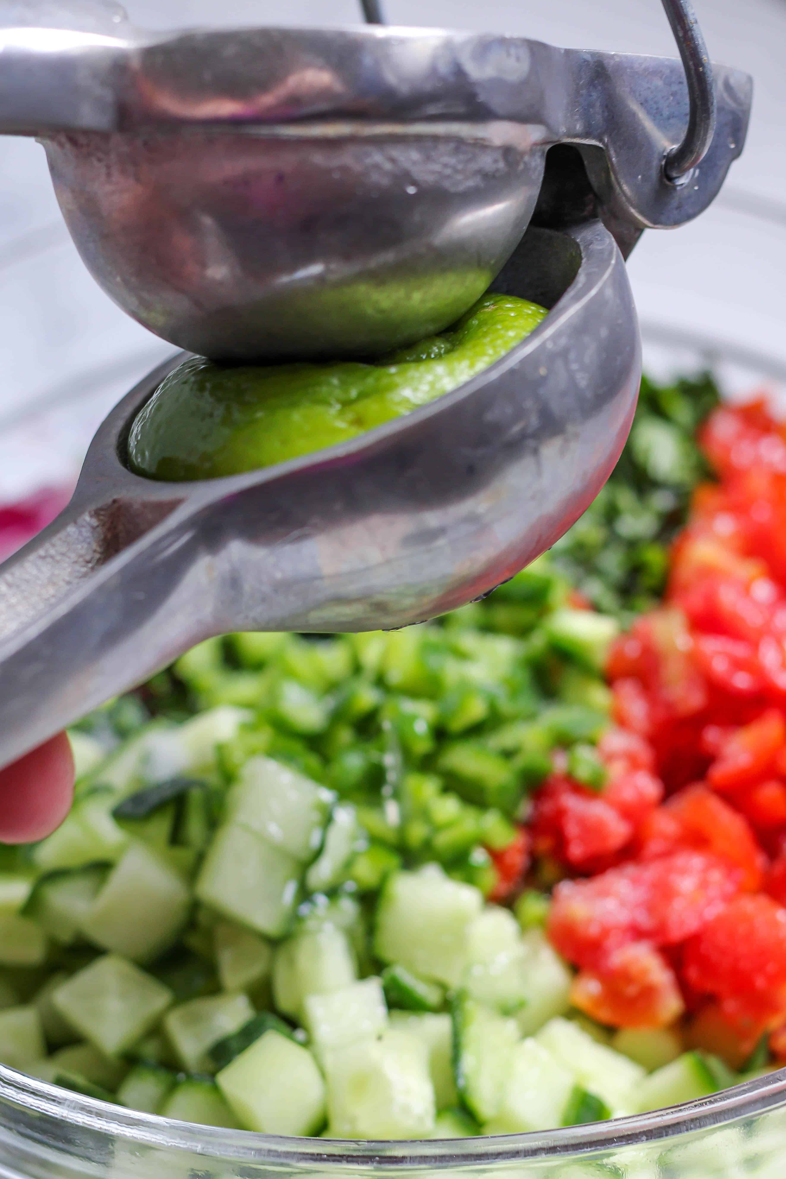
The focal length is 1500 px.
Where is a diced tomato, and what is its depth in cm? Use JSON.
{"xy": [639, 904], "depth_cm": 19.5}
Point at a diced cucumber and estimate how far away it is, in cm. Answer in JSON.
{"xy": [427, 923], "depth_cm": 18.7}
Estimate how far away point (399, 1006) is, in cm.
18.6
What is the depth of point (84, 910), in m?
0.188
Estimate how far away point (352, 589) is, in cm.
13.4
